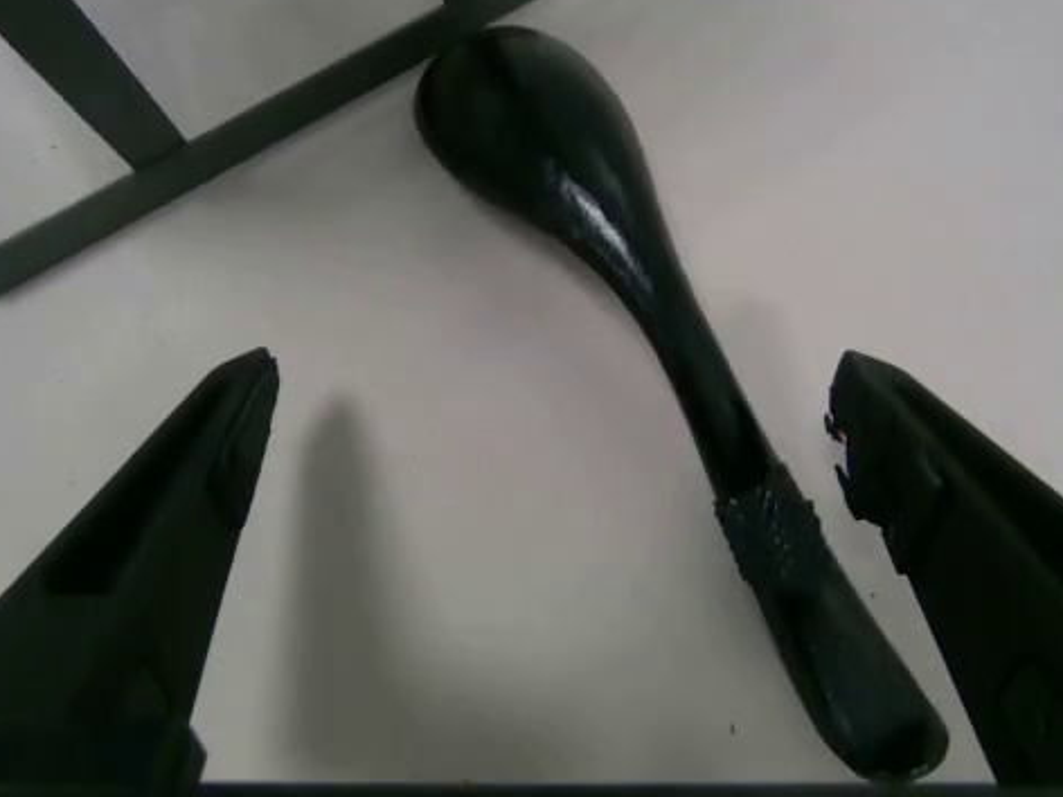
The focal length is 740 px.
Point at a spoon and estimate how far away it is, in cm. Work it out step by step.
Location: (559, 154)
Edges: (468, 41), (944, 754)
Span in pixels = √((944 - 468)² + (754 - 41)²) = 857 px
Actual span ≈ 16.0 cm
Distance from the camera = focal length · actual span / span in pixels = 740 · 16.0 / 857 = 13.8 cm
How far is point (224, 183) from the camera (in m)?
0.165
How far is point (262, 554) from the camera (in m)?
0.140
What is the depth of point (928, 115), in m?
0.175
